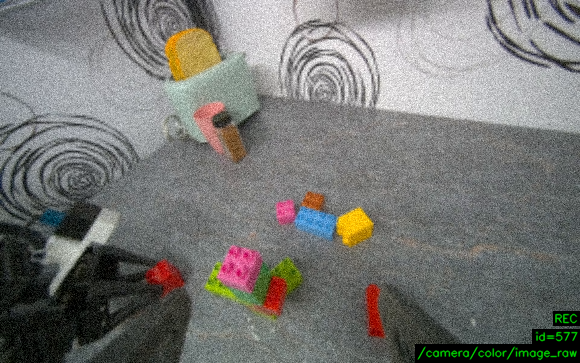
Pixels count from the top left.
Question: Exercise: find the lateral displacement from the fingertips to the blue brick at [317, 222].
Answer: Estimate: 0.048 m right.

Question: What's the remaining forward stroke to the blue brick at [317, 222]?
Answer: 0.192 m in the pointing direction.

